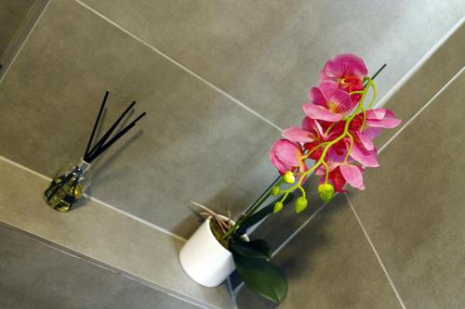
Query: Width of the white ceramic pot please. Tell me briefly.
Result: About 4.6 in across.
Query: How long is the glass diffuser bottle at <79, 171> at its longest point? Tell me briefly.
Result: 9.8 in.
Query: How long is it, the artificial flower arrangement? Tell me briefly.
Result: Estimated 18.7 in.
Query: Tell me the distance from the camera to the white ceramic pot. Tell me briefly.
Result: 50.6 in or so.
